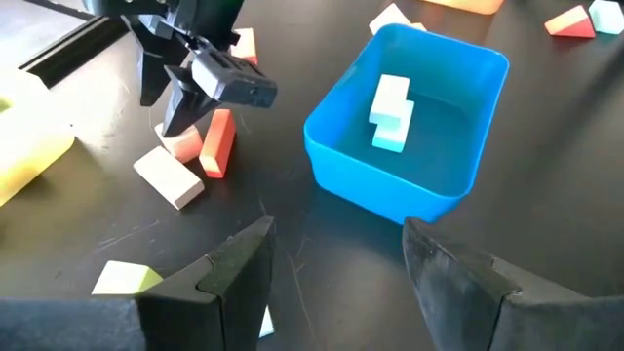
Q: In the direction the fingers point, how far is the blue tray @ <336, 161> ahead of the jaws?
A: 12.5 cm
